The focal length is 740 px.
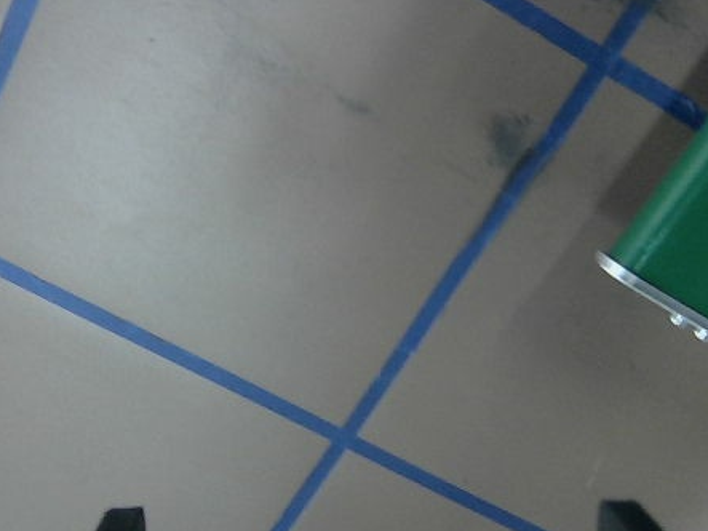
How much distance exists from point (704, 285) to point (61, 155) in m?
0.295

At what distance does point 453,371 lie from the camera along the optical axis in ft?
1.337

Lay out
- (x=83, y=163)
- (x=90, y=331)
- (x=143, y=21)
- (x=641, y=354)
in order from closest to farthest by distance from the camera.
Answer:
(x=143, y=21) < (x=83, y=163) < (x=90, y=331) < (x=641, y=354)

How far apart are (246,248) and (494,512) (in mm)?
218

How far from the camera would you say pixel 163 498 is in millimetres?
425

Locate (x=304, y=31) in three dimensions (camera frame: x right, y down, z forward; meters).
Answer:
(-0.023, -0.108, 0.337)

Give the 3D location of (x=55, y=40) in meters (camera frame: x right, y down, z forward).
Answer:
(-0.137, -0.103, 0.329)

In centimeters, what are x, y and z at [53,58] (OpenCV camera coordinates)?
(-13.8, -9.5, 33.2)

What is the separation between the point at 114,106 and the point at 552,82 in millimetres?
207

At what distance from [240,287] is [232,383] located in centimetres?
5.7

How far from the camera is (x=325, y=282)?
383mm

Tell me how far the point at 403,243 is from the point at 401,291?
0.087 ft

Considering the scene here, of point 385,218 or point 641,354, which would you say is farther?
point 641,354

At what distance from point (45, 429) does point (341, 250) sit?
0.634 feet

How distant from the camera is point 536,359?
0.408 m

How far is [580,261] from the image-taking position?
15.27 inches

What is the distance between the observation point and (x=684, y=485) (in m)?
0.447

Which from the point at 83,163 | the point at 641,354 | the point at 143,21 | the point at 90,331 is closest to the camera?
the point at 143,21

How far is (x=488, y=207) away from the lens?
37.4 centimetres

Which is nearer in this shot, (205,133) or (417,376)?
(205,133)

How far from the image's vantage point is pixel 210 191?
0.360m

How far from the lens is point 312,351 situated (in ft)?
1.303
